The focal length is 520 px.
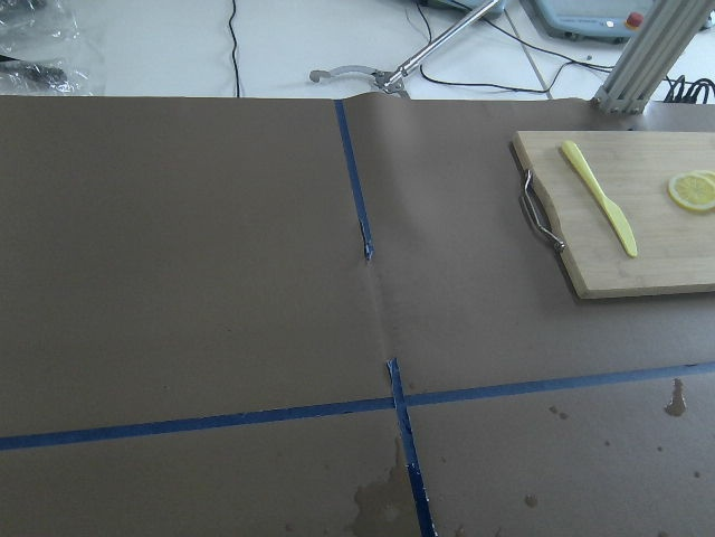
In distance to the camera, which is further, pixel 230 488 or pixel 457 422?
pixel 457 422

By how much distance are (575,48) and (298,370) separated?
0.879 m

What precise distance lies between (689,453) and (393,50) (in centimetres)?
74.5

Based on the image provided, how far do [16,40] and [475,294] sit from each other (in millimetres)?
742

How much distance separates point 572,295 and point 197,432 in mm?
389

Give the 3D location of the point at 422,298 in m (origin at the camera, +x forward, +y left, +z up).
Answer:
(0.517, -0.064, -0.027)

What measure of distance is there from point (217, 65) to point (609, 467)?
0.766 metres

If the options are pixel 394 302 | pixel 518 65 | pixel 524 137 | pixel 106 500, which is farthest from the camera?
pixel 518 65

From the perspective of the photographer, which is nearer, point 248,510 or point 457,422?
point 248,510

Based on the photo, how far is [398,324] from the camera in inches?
19.56

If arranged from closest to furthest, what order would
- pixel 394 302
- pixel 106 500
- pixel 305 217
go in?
1. pixel 106 500
2. pixel 394 302
3. pixel 305 217

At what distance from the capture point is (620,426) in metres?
0.471

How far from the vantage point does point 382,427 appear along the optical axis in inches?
17.34

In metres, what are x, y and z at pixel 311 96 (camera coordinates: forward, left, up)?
(0.817, 0.074, 0.274)

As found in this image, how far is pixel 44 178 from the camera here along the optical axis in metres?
0.531

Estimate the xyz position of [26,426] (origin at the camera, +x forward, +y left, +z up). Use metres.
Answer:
(0.401, 0.258, -0.120)

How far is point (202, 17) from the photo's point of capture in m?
0.892

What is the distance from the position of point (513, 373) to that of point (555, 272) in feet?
0.448

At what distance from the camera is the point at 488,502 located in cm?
41.9

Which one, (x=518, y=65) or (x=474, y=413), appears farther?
(x=518, y=65)

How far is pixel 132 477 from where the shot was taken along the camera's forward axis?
39.3cm

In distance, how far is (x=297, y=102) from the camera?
646 millimetres

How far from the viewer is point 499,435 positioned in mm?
450
